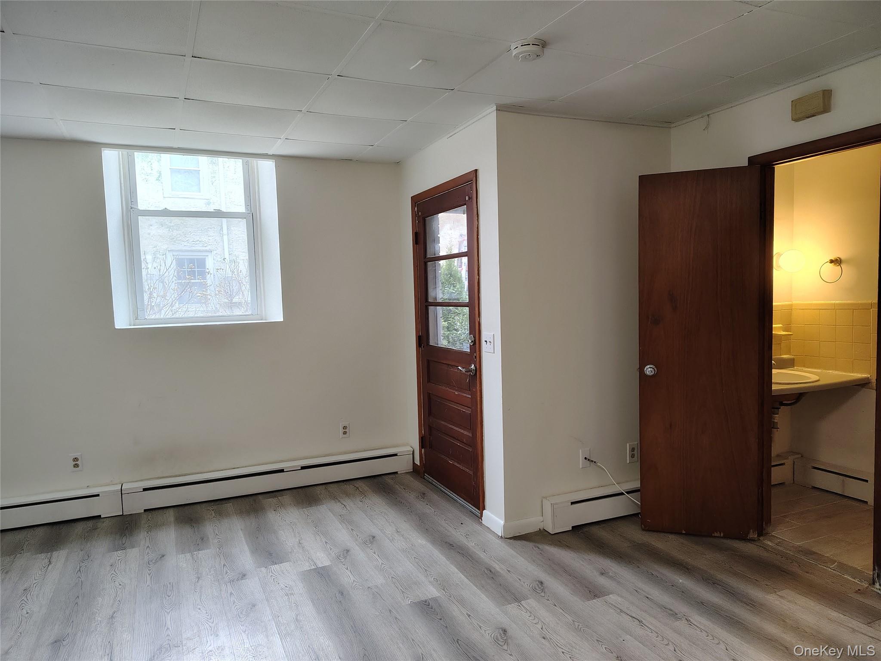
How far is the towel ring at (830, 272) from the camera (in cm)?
398.5
